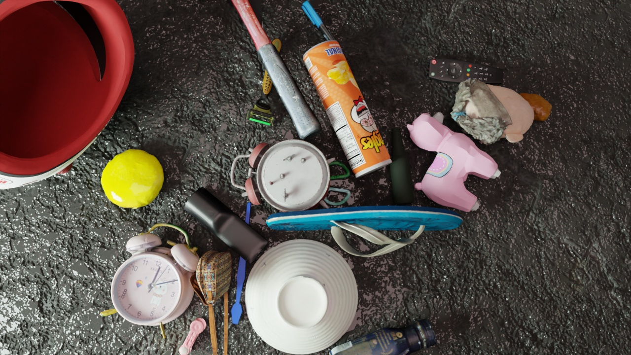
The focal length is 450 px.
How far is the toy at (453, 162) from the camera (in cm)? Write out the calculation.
Edges: (421, 114), (495, 178)
Real size across the view ≈ 15.4 cm
Apparent size = √((495 - 421)² + (178 - 114)²) = 98 px
Distance from the camera = focal length · real size / apparent size = 450 · 15.4 / 98 = 70.7 cm
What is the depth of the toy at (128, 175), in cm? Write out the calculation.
Edges: (100, 178), (163, 178)
Real size across the view ≈ 9.8 cm
Apparent size = 163 - 100 = 63 px
Distance from the camera = focal length · real size / apparent size = 450 · 9.8 / 63 = 70.0 cm
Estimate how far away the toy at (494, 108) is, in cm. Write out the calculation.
Edges: (456, 92), (548, 117)
Real size across the view ≈ 15.2 cm
Apparent size = √((548 - 456)² + (117 - 92)²) = 95 px
Distance from the camera = focal length · real size / apparent size = 450 · 15.2 / 95 = 72.0 cm
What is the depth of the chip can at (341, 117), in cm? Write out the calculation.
Edges: (317, 44), (374, 170)
Real size across the view ≈ 22.0 cm
Apparent size = √((374 - 317)² + (170 - 44)²) = 138 px
Distance from the camera = focal length · real size / apparent size = 450 · 22.0 / 138 = 71.7 cm
